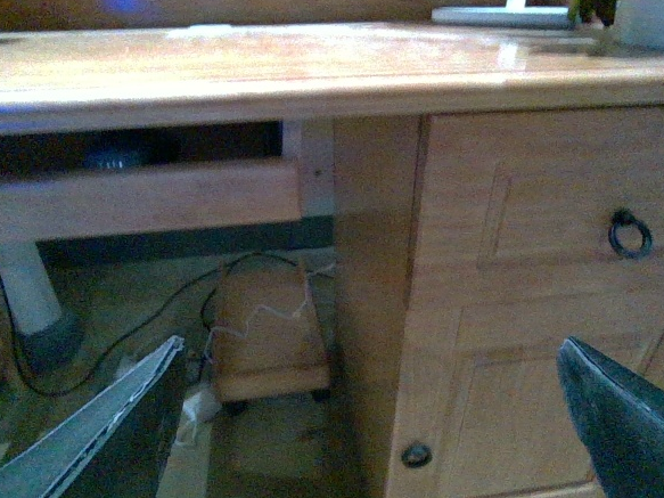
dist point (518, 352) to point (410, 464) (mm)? 217 mm
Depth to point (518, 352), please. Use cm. 52.3 cm
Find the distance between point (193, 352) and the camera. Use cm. 125.0 cm
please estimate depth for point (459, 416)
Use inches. 22.6 in
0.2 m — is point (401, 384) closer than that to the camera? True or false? false
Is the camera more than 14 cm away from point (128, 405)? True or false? false
